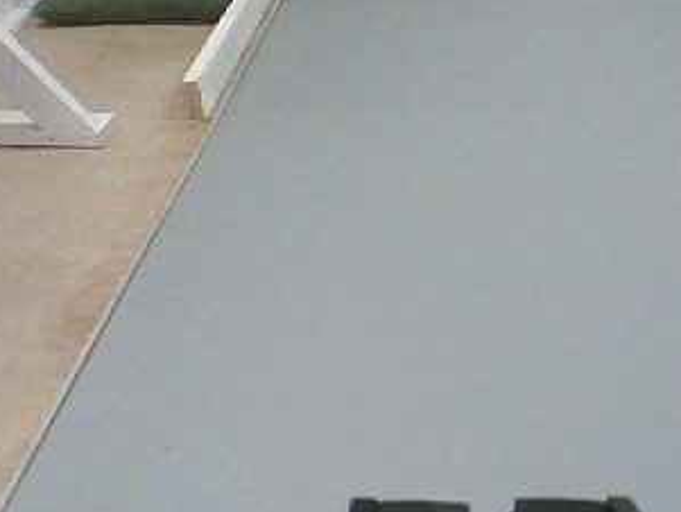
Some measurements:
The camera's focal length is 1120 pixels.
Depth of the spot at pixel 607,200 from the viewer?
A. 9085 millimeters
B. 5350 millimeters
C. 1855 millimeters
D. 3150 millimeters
C. 1855 millimeters
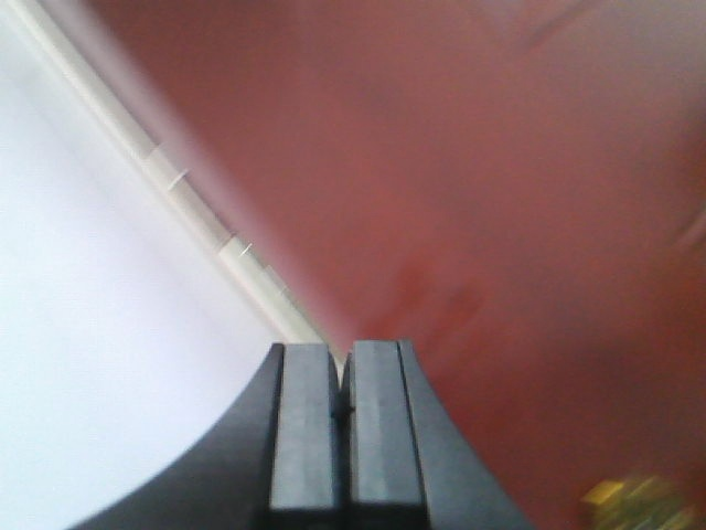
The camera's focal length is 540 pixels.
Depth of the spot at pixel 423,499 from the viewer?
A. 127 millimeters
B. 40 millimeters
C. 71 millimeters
C. 71 millimeters
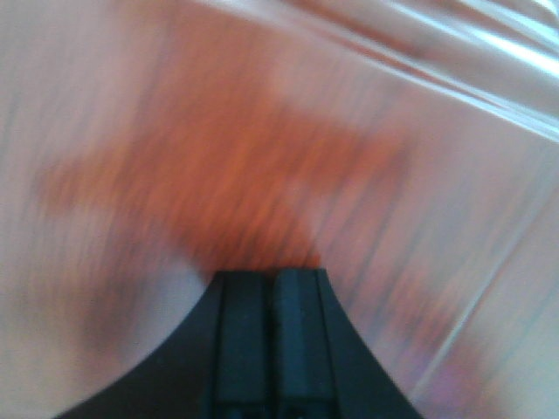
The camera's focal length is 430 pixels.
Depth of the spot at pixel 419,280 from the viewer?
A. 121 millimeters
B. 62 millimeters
A. 121 millimeters
